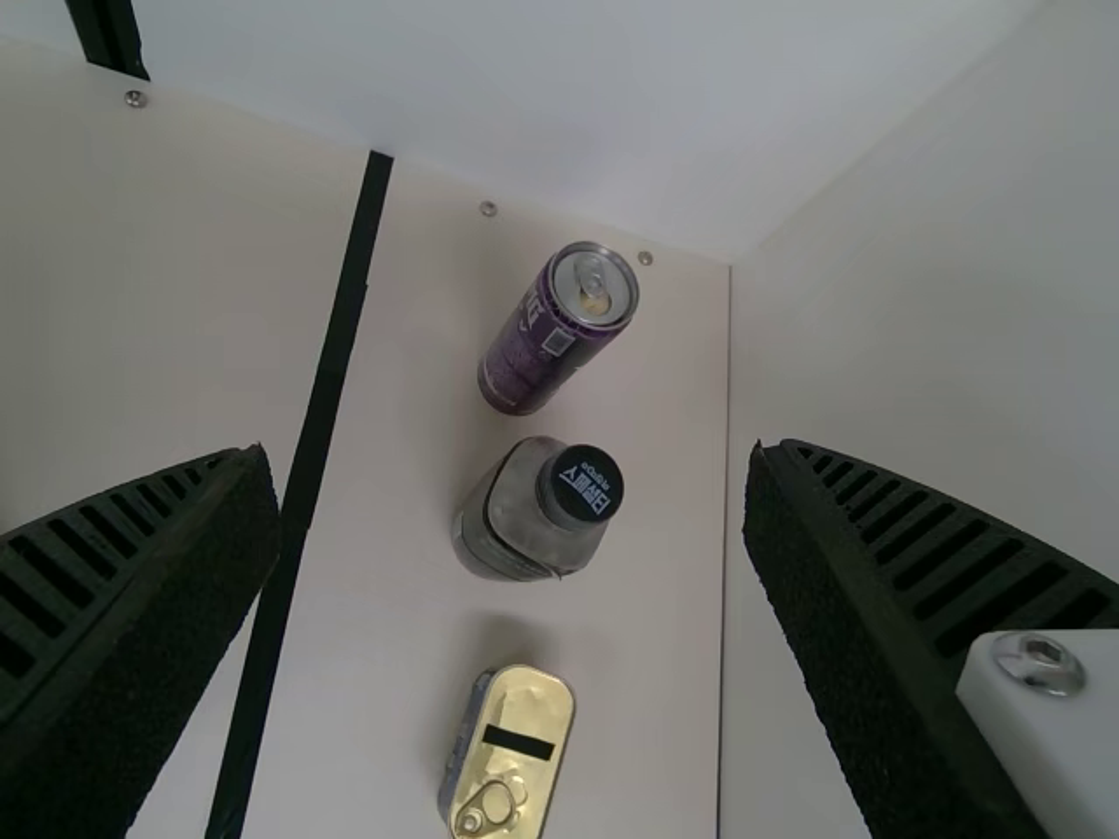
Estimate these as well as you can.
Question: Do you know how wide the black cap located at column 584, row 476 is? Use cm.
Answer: 3.7 cm

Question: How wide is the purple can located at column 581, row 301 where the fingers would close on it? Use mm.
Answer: 52 mm

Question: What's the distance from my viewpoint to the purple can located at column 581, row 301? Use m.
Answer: 0.373 m

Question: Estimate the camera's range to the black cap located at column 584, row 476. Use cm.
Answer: 32.5 cm

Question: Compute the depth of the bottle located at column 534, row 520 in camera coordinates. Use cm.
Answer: 33.9 cm

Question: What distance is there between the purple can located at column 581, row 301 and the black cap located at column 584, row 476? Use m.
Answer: 0.103 m

